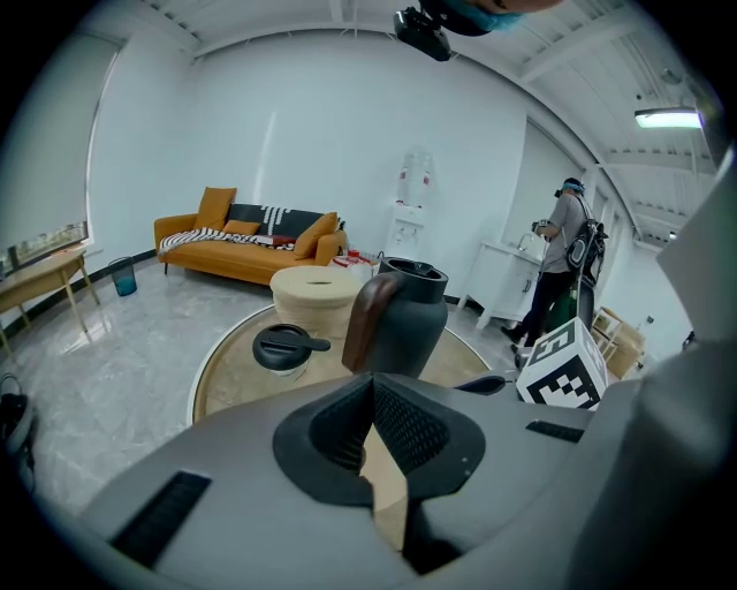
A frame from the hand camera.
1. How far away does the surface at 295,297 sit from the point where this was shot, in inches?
12.2 inches.
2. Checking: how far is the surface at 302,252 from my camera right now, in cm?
Looks like 106.1 centimeters.
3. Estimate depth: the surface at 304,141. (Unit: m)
Estimated at 1.261 meters.
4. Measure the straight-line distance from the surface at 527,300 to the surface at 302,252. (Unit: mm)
Close to 2104 millimeters.
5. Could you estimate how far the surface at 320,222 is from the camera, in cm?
The surface at 320,222 sits about 104.6 centimeters away.
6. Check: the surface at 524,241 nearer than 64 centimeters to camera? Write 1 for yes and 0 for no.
0
